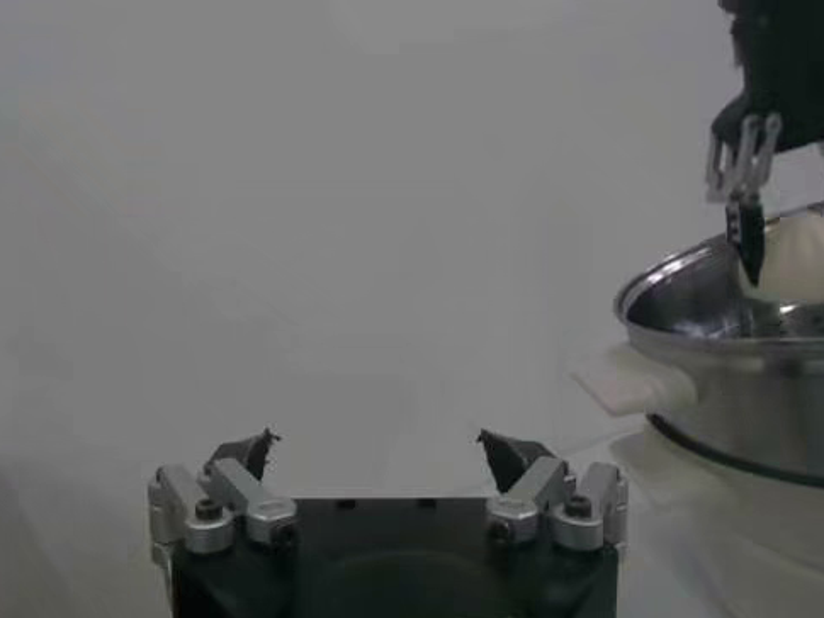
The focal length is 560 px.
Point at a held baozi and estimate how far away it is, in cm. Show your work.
Position in the image: (821, 255)
Opposite edges: (808, 211), (808, 303)
Size in the image = 303 - 211 = 92 px
Real size ≈ 5.8 cm
Depth = focal length · real size / size in the image = 560 · 5.8 / 92 = 35.3 cm
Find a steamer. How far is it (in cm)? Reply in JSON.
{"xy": [770, 365], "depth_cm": 26.2}
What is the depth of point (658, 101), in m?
0.569
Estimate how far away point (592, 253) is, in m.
0.603
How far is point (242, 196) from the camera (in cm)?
59.5
